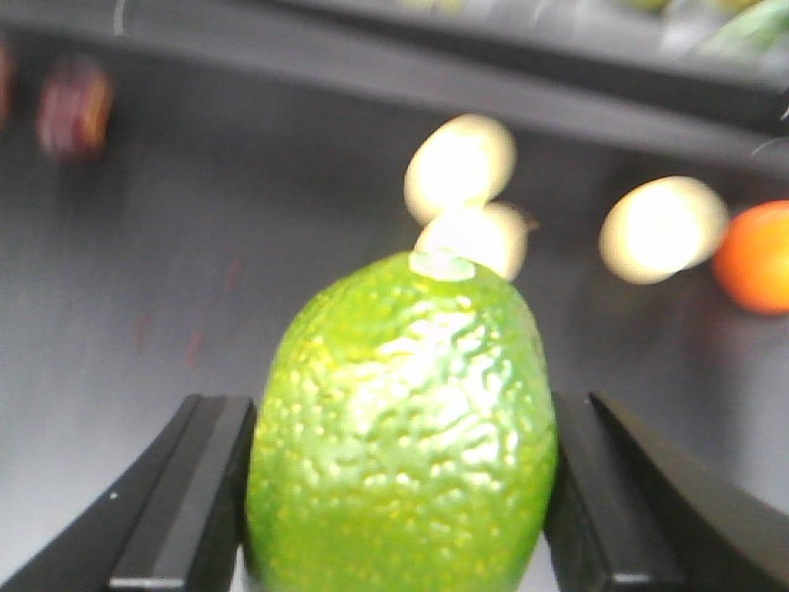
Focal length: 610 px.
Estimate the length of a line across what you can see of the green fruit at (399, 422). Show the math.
True size: about 4.8 cm
Opposite edges: (259, 422), (554, 422)
Size in pixels = 554 - 259 = 295 px
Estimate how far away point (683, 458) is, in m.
0.088
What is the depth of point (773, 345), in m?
0.573
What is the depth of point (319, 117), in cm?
67.5
